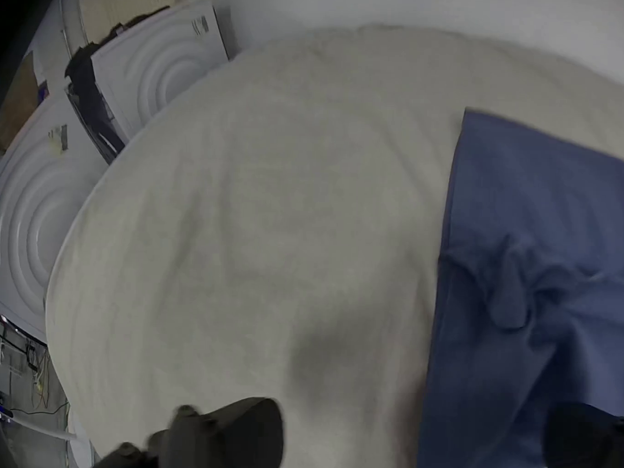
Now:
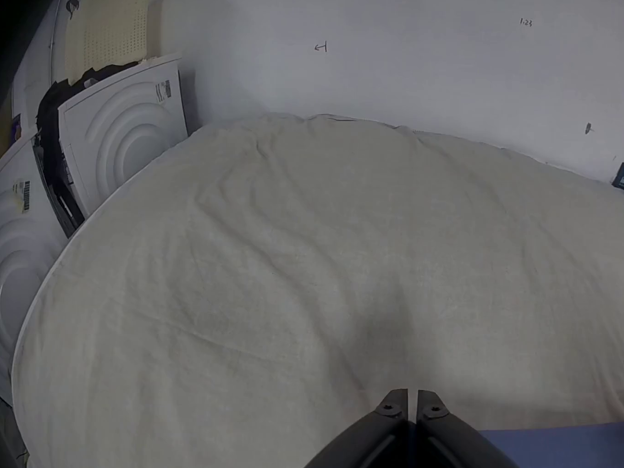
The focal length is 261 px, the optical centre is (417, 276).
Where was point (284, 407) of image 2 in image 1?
[348, 209]
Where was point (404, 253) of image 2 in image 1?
[472, 103]
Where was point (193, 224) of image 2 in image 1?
[250, 101]
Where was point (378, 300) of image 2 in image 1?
[450, 129]
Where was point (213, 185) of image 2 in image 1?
[268, 76]
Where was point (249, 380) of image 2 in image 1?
[309, 191]
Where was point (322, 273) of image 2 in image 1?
[390, 111]
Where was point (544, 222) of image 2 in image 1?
[606, 109]
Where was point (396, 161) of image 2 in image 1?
[453, 50]
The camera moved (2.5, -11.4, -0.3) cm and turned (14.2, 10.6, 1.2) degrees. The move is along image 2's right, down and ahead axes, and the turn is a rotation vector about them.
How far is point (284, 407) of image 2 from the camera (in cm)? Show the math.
In image 1: (348, 209)
Lens distortion: too large to triangulate
Depth ~ 18.6 cm
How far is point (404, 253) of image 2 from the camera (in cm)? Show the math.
In image 1: (472, 103)
Lens distortion: too large to triangulate
Depth ~ 33.3 cm
